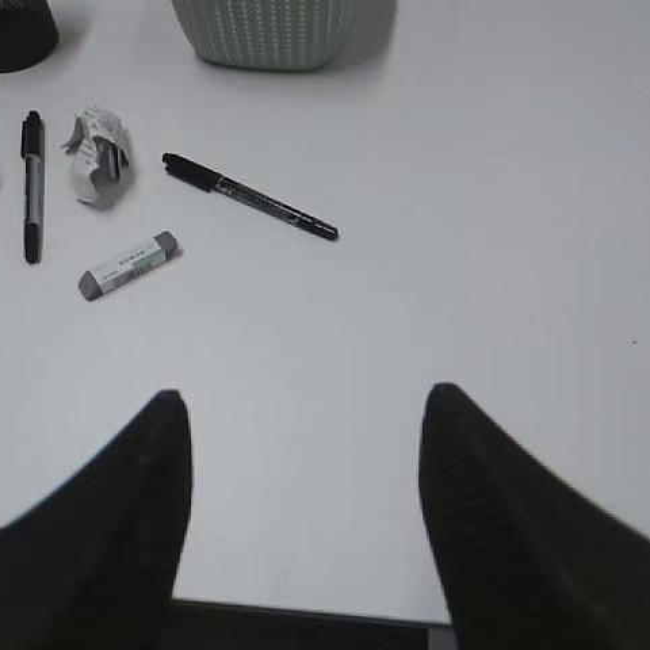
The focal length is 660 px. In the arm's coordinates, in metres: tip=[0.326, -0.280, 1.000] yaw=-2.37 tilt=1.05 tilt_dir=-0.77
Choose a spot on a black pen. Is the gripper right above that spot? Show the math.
Black pen: pixel (206, 179)
Going straight down, the gripper lands at: (325, 641)
Offset right in the picture ≈ -0.073 m
Offset up in the picture ≈ 0.282 m
Picture right, in the arm's axes = (cos(yaw), sin(yaw)) = (cos(-2.37), sin(-2.37)) = (-0.717, -0.697)
Picture up, in the arm's axes = (-sin(yaw), cos(yaw)) = (0.697, -0.717)
Move = offset right × picture right + offset up × picture up = -0.073 × (-0.717, -0.697) + 0.282 × (0.697, -0.717) = (0.249, -0.151) m
Target = tip + move = (0.326, -0.280) + (0.249, -0.151) = (0.575, -0.431) m
Distance to move = √(0.249² + (-0.151)²) = 0.291 m
Lined up (within 0.02 m)? 0.291 ≥ 0.02, so no
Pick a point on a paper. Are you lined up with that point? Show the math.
Paper: pixel (98, 129)
Going straight down, the gripper lands at: (325, 641)
Offset right in the picture ≈ -0.137 m
Offset up in the picture ≈ 0.289 m
Picture right, in the arm's axes = (cos(yaw), sin(yaw)) = (cos(-2.37), sin(-2.37)) = (-0.717, -0.697)
Picture up, in the arm's axes = (-sin(yaw), cos(yaw)) = (0.697, -0.717)
Move = offset right × picture right + offset up × picture up = -0.137 × (-0.717, -0.697) + 0.289 × (0.697, -0.717) = (0.300, -0.112) m
Target = tip + move = (0.326, -0.280) + (0.300, -0.112) = (0.626, -0.392) m
Distance to move = √(0.300² + (-0.112)²) = 0.320 m
Lined up (within 0.02 m)? 0.320 ≥ 0.02, so no
